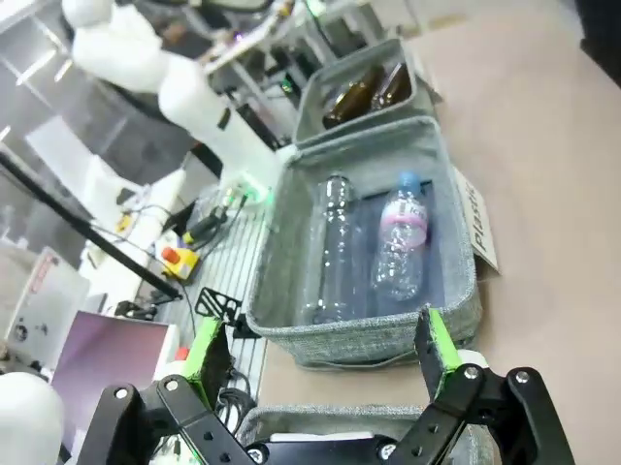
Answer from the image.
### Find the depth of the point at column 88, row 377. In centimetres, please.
~70.5 centimetres

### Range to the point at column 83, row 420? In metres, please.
~0.636 metres

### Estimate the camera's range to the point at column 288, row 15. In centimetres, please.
~211.8 centimetres

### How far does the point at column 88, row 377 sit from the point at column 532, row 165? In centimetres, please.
~99.0 centimetres

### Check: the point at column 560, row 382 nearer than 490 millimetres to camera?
yep

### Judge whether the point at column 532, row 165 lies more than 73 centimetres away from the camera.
nope

